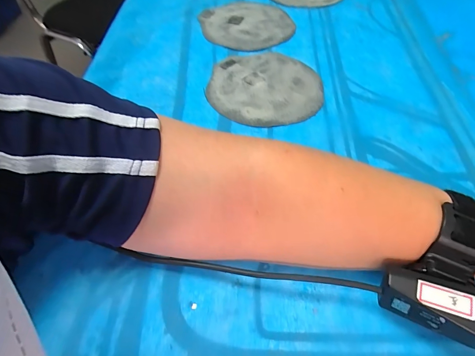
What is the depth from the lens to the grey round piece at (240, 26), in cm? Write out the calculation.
Opposite edges: (200, 25), (295, 25)
Actual size across the view ≈ 15.1 cm
Apparent size = 295 - 200 = 95 px
Focal length ≈ 310 px
Distance = focal length * actual size / apparent size = 310 * 15.1 / 95 = 49.3 cm
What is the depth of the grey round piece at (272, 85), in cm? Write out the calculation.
Opposite edges: (205, 97), (322, 82)
Actual size across the view ≈ 15.3 cm
Apparent size = sqrt((322 - 205)^2 + (97 - 82)^2) = 118 px
Distance = focal length * actual size / apparent size = 310 * 15.3 / 118 = 40.2 cm
